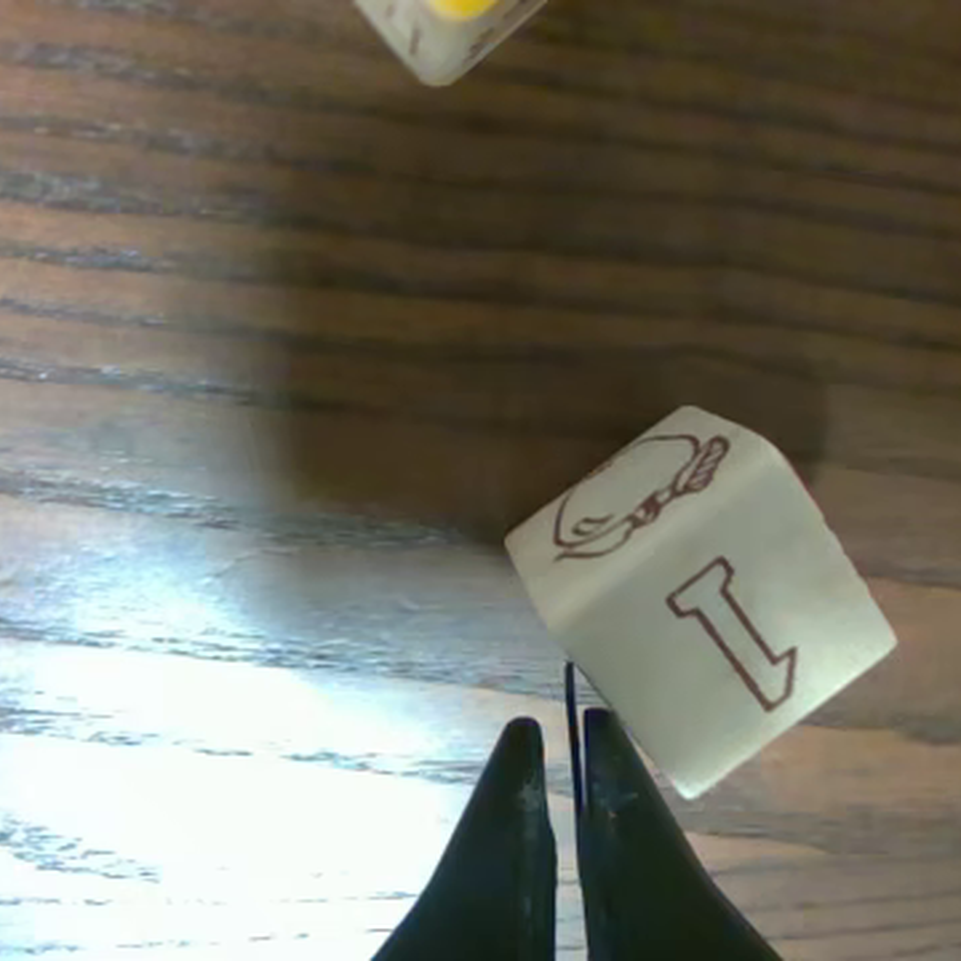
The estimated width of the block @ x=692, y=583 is 3.0 cm.
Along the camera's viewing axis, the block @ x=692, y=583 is 9.0 cm out.
